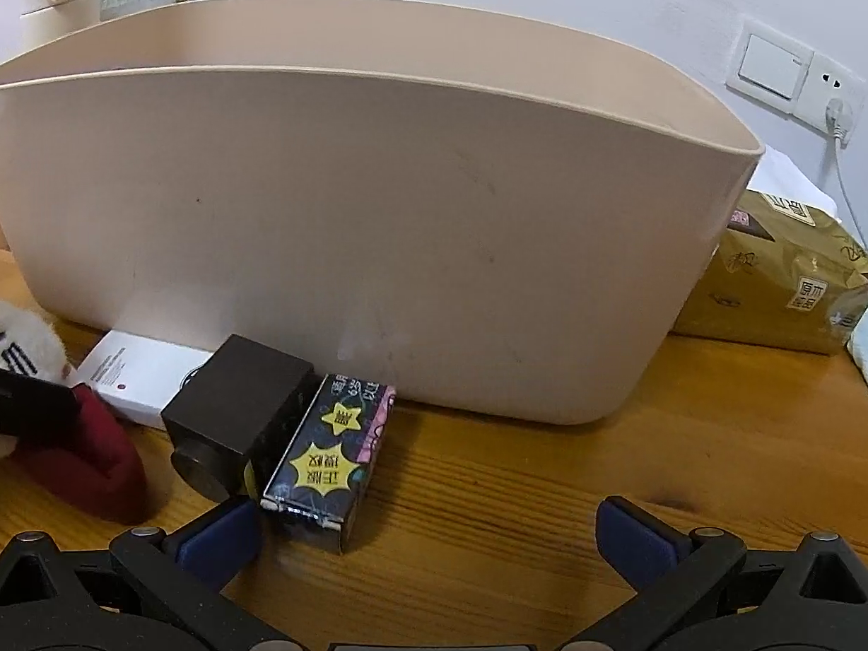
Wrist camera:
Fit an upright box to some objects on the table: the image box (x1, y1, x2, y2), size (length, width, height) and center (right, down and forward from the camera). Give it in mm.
1. black box: [161, 335, 319, 501]; [46, 36, 31]; [-60, 33, 154] mm

